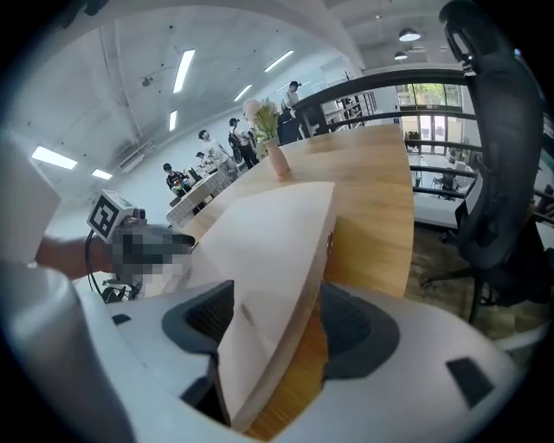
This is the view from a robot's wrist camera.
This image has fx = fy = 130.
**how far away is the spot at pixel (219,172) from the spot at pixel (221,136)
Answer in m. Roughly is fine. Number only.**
4.0

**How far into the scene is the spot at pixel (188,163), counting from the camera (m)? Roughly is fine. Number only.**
4.4

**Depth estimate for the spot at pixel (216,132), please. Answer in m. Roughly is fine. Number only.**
4.7

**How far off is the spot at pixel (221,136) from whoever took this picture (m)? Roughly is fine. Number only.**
4.8

